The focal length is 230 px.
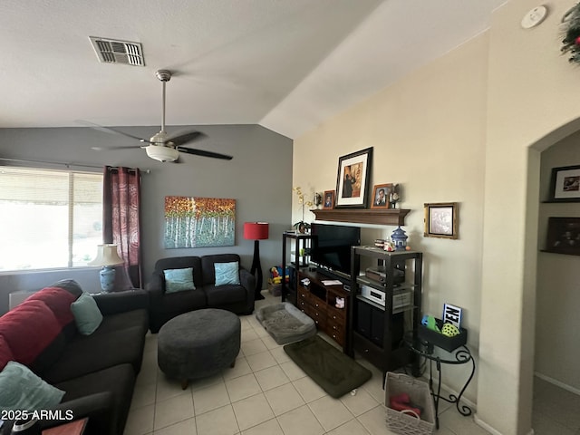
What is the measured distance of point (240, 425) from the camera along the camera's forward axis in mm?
1737

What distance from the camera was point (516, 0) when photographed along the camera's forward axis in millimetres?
1557

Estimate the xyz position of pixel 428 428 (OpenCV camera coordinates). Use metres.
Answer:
(0.95, 1.45, 1.59)

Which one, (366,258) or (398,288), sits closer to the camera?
(398,288)

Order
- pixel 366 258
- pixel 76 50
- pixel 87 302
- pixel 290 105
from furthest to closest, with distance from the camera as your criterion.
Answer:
pixel 290 105, pixel 366 258, pixel 87 302, pixel 76 50

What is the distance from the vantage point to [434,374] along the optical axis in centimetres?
222

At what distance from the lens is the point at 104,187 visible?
3.35 metres

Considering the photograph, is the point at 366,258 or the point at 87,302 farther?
the point at 366,258

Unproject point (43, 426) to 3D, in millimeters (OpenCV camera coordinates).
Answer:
(-1197, 1016, 1127)

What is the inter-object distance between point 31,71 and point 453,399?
15.0ft

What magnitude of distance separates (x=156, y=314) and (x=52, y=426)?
201 centimetres

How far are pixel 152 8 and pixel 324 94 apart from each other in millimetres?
2113

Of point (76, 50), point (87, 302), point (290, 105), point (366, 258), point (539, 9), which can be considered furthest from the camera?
point (290, 105)

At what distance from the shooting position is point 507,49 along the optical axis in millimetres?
1594

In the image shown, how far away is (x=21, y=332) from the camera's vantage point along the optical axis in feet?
5.17

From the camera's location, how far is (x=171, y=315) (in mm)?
3107

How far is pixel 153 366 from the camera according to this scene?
7.81 ft

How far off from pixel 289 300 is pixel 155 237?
246cm

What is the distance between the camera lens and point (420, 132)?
234cm

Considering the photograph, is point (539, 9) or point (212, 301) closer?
point (539, 9)

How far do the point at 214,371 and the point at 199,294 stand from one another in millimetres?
1353

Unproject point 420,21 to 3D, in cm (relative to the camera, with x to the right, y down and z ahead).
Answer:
(103, -156, 184)

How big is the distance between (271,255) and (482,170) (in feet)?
11.6
